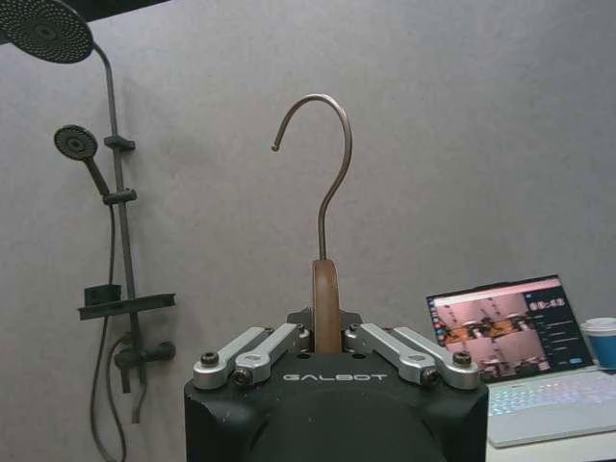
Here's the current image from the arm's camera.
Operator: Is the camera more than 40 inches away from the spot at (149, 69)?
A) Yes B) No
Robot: A
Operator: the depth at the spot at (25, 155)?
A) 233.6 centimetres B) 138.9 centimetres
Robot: B
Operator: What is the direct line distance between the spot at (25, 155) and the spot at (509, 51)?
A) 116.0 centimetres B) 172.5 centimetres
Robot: B
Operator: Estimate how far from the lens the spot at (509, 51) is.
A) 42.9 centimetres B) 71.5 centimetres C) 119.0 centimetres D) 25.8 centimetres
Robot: C
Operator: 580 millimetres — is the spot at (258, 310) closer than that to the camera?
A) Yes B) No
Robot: B
